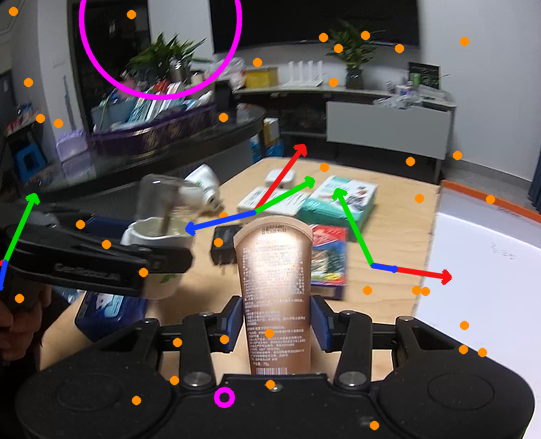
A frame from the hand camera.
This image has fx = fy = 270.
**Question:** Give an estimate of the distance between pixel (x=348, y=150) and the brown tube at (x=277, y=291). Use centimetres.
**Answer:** 167.8

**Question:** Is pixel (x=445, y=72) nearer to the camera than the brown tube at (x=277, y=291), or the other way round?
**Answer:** brown tube at (x=277, y=291)

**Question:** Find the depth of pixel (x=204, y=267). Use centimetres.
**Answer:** 27.5

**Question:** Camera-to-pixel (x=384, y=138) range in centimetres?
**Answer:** 116.0

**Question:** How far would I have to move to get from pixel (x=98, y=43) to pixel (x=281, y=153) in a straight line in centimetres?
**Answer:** 293.3

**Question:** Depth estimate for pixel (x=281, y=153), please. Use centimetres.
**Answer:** 150.4

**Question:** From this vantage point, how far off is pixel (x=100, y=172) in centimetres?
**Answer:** 42.9

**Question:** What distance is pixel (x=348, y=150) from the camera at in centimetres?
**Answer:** 164.7

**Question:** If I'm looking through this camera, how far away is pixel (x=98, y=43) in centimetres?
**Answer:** 221.0

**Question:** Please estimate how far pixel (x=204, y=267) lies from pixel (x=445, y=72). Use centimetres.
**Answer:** 170.0

